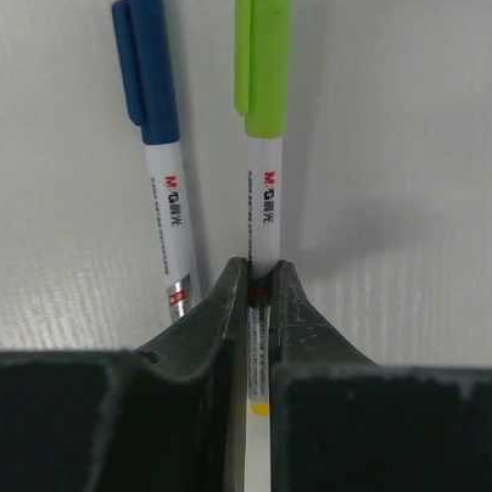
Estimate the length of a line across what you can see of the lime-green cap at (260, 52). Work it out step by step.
True size ≈ 1.2 cm
Edges: (235, 52), (288, 53)
Size in pixels = √((288 − 235)² + (53 − 52)²) = 53 px
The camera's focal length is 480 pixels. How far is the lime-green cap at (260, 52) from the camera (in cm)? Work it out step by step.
Depth = focal length × true size ÷ size in pixels = 480 × 1.2 ÷ 53 = 10.9 cm
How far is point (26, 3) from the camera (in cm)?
12.7
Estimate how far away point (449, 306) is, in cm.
17.2
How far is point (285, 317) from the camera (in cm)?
9.6
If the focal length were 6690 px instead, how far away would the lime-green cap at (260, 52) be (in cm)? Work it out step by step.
Depth = focal length × true size ÷ size in pixels = 6690 × 1.2 ÷ 53 = 151.5 cm
